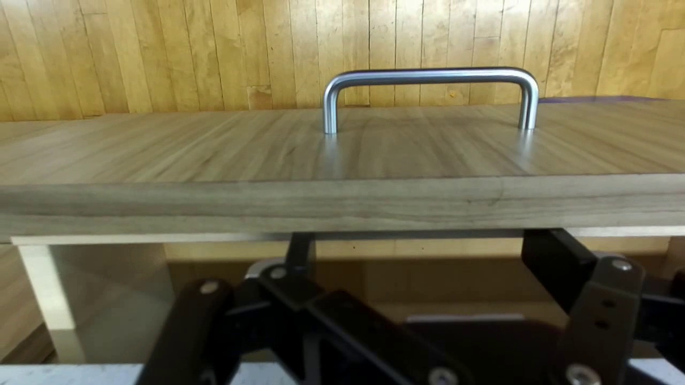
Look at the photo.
How far back from the point at <298, 263> is the point at <570, 75> along the optical axis in mm? Roughly 766 millimetres
How far away does the point at <642, 21> sit from the point where this was shot in mm? Roughly 844 millimetres
Report the depth value at the point at <514, 362>. (in mm) Roughly 81 millimetres
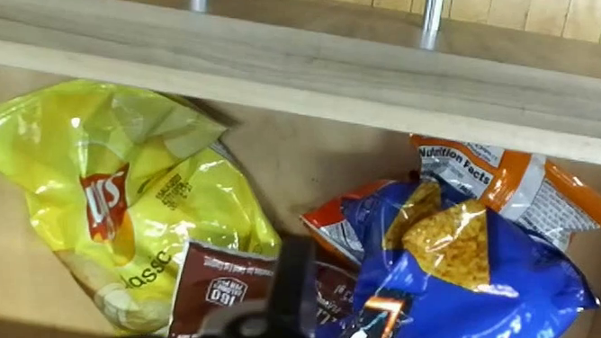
How far back from the point at <52, 156> is the point at <24, 272> along the optical axis in mm? Roughly 76 millimetres
How far away does the point at <46, 11> sit from the point where this was shot in mm? Roughly 231 millimetres
Report the depth value at the point at <453, 164>. (in mm) Roughly 288 millimetres
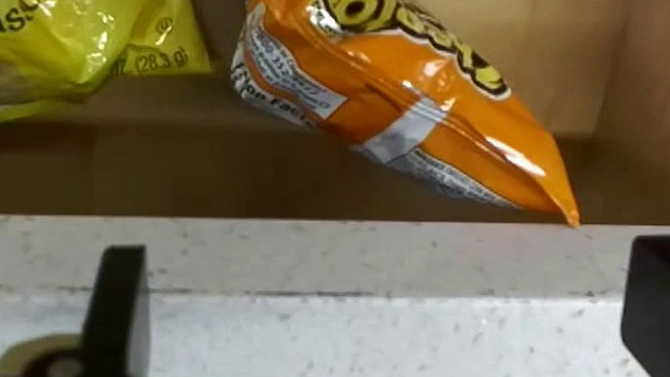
How far back from the point at <500, 181> is the point at <176, 152> along the optical axis in mm? Roughly 91 millimetres
How far away does the point at <196, 222> sit from the point where this was shot in mm? Roughly 226 millimetres
Report the depth value at the point at <599, 127>. (in mm) Roughly 378 millimetres
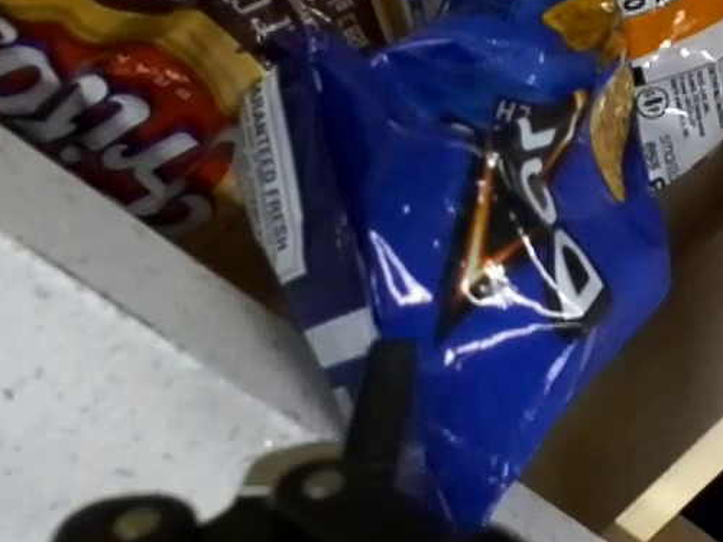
How far away does the point at <365, 78> sit from the point where this was shot in mm? Roughly 208 millimetres
Report the depth value at the point at <479, 136>. (in mm) Roughly 206 millimetres
